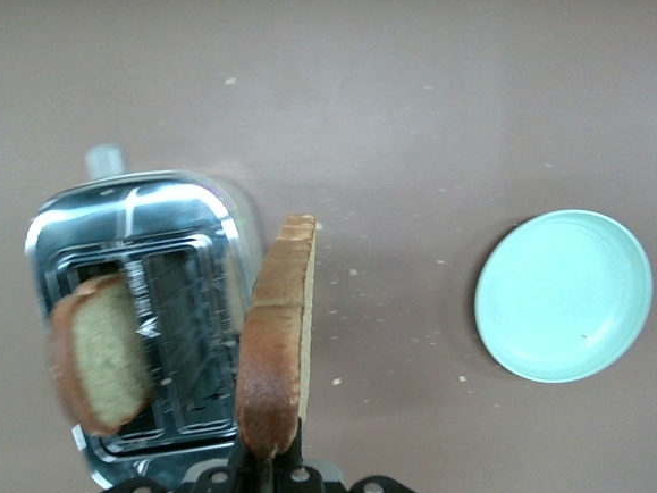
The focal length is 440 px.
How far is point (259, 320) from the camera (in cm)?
13.7
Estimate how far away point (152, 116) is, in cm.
46.2
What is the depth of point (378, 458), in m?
0.543
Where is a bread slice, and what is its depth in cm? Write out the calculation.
Pixel: (103, 381)
Edge pixels: (80, 284), (115, 432)
Apparent span = √((115 - 80)² + (432 - 284)²) = 152 px
Real span ≈ 10.6 cm
Distance from the camera = focal length · real span / apparent span = 440 · 10.6 / 152 = 30.7 cm
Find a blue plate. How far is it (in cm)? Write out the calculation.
Pixel: (564, 286)
Edge pixels: (563, 210), (563, 381)
Apparent span = 381 - 210 = 171 px
Real span ≈ 19.9 cm
Distance from the camera = focal length · real span / apparent span = 440 · 19.9 / 171 = 51.2 cm
